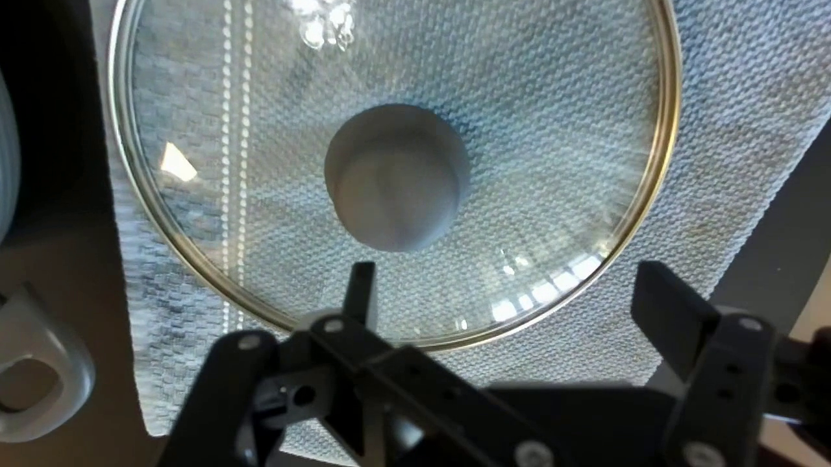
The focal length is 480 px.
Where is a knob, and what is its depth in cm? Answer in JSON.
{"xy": [398, 181], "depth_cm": 18.6}
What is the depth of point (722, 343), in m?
0.10
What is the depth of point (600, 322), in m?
0.30
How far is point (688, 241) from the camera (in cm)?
27.0
